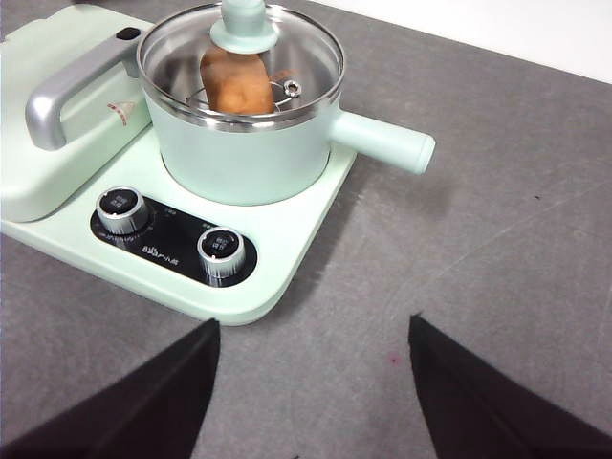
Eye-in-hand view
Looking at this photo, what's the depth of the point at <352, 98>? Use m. 0.571 meters
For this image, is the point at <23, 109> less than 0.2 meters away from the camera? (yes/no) No
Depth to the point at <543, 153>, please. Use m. 0.534 meters
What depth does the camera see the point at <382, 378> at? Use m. 0.342 meters
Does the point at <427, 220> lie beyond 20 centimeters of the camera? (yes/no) Yes
